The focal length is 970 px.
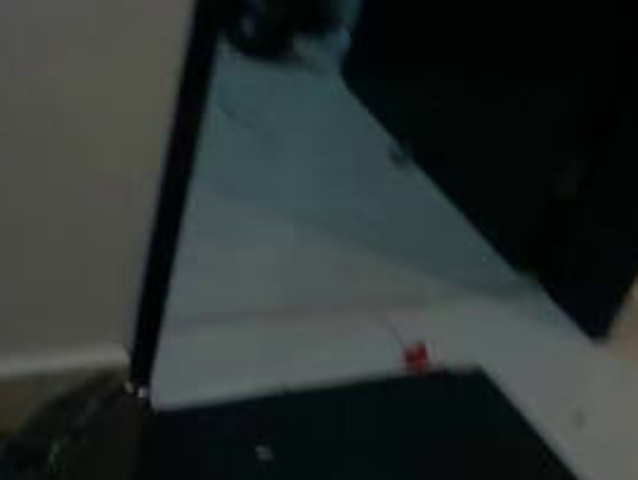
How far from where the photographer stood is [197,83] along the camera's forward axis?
0.91 meters

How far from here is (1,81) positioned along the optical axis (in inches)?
34.36

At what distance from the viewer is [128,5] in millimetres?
880

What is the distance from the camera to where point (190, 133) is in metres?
0.93

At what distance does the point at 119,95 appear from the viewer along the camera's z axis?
92.7 centimetres

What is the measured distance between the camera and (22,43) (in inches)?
33.90

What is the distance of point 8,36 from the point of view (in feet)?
2.79
